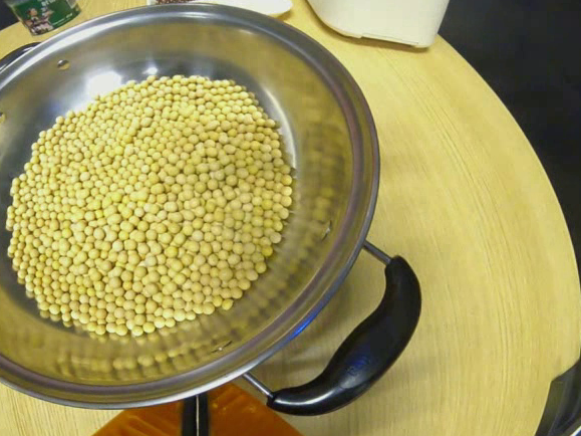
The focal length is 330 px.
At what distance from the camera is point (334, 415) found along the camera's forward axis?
149 mm

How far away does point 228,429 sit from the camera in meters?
0.083

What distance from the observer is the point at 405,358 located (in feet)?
0.538

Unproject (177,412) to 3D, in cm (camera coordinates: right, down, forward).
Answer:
(-3.3, 7.4, 8.8)

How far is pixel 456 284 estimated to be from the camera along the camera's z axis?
18.2 cm

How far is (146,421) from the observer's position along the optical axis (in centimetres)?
7.9

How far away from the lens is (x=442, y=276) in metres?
0.184

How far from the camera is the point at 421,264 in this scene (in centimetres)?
18.6

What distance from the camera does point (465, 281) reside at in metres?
0.183

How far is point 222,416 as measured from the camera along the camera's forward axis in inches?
3.53

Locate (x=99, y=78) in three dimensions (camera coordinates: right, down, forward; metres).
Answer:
(-0.121, -0.117, 0.186)
